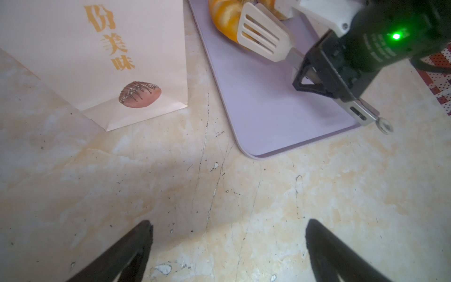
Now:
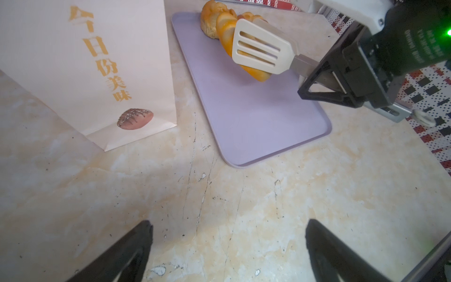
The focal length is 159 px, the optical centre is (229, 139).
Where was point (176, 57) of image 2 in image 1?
[189, 28]
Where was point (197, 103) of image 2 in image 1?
[211, 83]
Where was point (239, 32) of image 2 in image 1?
moved
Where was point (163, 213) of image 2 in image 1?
[170, 204]
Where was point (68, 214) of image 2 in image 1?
[64, 199]
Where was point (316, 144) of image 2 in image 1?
[343, 137]
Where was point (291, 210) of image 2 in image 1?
[313, 210]
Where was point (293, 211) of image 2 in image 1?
[315, 212]
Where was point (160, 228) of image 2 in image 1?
[166, 222]
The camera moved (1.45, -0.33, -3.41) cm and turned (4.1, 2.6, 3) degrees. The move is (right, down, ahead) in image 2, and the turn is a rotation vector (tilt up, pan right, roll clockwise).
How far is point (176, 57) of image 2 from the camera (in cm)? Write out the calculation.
Match in image 1: (189, 28)
Lens distortion: small, but non-square pixels can throw off triangulation
Depth ~ 33.4 cm
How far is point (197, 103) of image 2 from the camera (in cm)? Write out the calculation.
Match in image 1: (211, 83)
Lens distortion: small
Corrected for the turn = (211, 83) rotated by (-4.1, -2.6, -3) degrees = (202, 96)
Shift in y = 96 - 103 = -7 px, too small to triangulate
Depth ~ 30.0 cm
